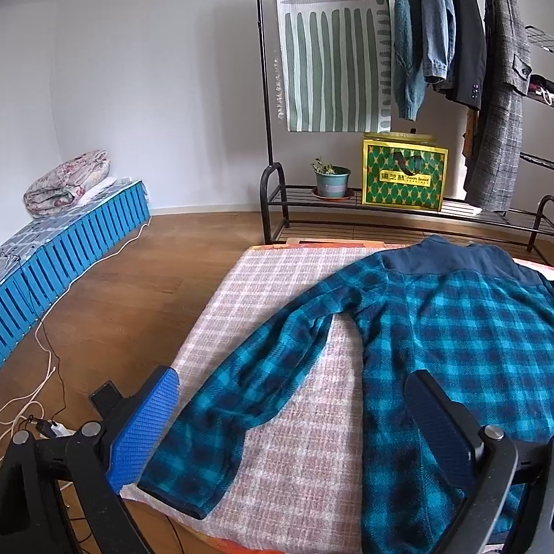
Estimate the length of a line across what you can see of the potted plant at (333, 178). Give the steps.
Actual size ≈ 12.8 cm
Edges: (316, 176), (348, 181)
Size in pixels = √((348 - 316)² + (181 - 176)²) = 32 px
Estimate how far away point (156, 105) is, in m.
1.336
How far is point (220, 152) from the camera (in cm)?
147.9
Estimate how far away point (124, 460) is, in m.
0.065
